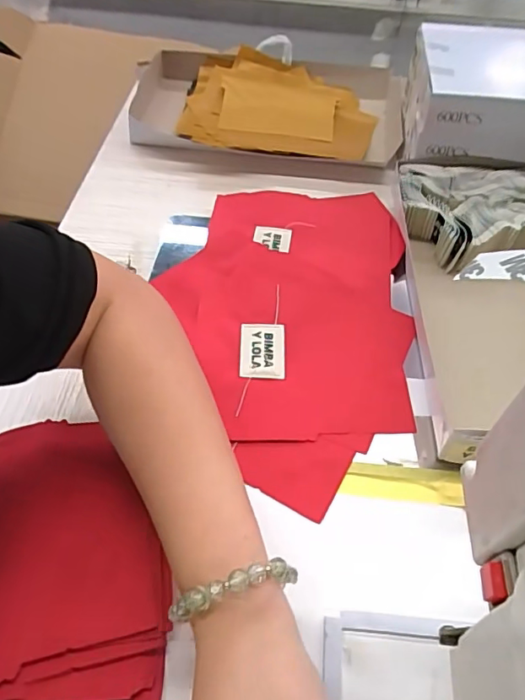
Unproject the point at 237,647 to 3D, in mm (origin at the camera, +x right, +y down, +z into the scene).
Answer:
(-11, 135, 231)

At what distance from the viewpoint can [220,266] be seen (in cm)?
46.4

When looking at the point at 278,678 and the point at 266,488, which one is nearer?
the point at 278,678

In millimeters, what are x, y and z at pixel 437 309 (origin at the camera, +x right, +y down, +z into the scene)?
(161, -38, 460)

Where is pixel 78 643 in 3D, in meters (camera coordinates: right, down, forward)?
(-0.099, 0.159, 0.277)

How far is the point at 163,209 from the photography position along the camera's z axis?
53.6 cm

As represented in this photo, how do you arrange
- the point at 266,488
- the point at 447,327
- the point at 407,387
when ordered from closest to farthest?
the point at 266,488 → the point at 407,387 → the point at 447,327

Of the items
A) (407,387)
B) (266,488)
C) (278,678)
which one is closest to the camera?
(278,678)

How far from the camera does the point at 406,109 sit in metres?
0.601

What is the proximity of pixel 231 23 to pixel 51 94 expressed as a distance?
377mm

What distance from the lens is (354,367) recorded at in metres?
0.405

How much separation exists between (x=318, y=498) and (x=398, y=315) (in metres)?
0.184

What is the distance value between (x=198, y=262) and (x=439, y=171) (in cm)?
26.3

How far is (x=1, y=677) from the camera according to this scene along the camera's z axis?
26.9 centimetres

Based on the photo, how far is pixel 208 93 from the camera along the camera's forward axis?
0.664 m

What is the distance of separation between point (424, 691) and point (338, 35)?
3.492 ft

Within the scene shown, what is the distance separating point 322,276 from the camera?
46.1cm

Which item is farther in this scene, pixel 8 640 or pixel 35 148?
pixel 35 148

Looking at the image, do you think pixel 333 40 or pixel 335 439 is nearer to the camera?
pixel 335 439

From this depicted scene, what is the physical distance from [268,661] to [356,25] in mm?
1145

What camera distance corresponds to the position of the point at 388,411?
0.384 m

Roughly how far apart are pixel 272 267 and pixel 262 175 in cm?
18.3

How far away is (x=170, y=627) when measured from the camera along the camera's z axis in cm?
28.8
